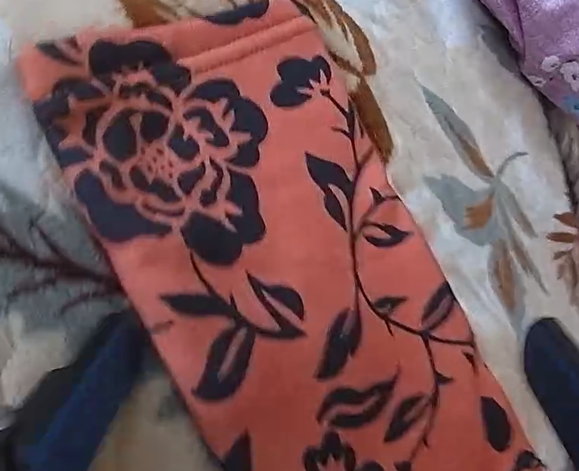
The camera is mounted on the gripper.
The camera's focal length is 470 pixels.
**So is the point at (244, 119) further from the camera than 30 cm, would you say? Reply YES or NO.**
NO.

